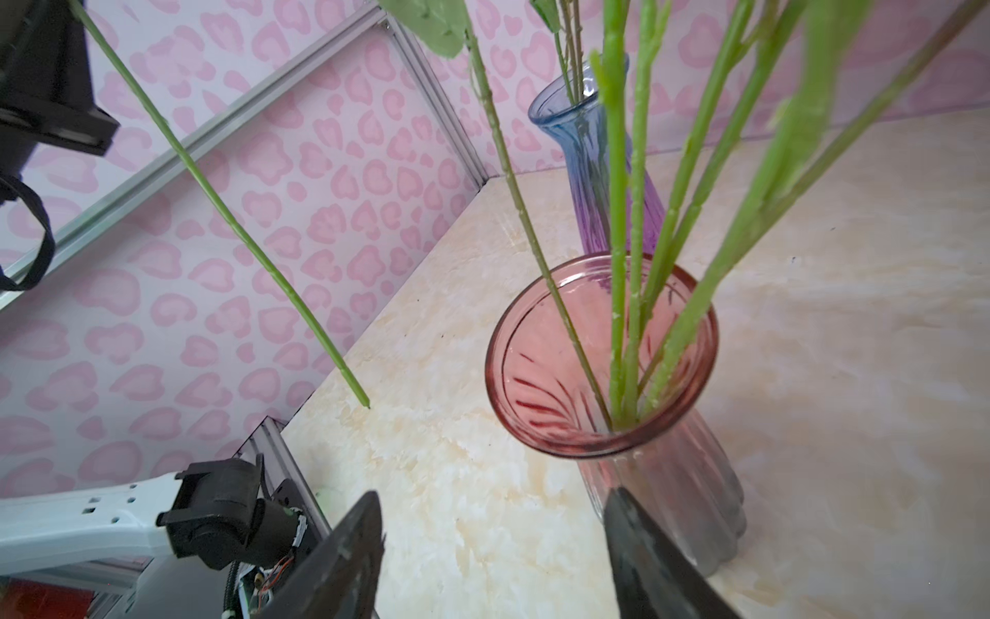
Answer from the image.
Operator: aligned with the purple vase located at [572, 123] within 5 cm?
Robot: no
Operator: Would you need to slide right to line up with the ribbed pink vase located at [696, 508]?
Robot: yes
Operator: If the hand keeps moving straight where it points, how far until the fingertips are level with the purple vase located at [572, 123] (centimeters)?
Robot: roughly 29.6 cm
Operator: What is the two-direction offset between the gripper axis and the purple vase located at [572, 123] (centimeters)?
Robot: right: 7.9 cm / up: 8.9 cm
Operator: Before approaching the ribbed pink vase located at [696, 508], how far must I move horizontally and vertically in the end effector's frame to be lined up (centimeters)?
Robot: right: 12.2 cm / down: 10.1 cm
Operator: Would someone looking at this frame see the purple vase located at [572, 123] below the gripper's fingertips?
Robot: no
